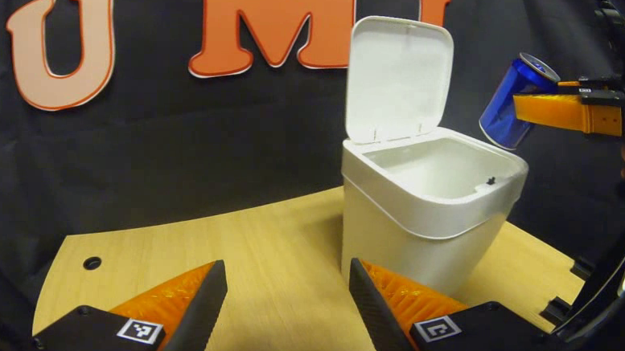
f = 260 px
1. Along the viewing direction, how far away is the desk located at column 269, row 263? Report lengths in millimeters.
The distance from the camera to the desk located at column 269, row 263 is 498 millimetres.
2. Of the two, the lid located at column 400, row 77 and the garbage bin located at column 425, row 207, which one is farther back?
As for the lid located at column 400, row 77 and the garbage bin located at column 425, row 207, the farther away is the lid.
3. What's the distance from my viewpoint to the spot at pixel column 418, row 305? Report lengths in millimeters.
The spot at pixel column 418, row 305 lies at roughly 95 millimetres from the camera.
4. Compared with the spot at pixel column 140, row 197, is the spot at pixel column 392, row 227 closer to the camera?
Yes.
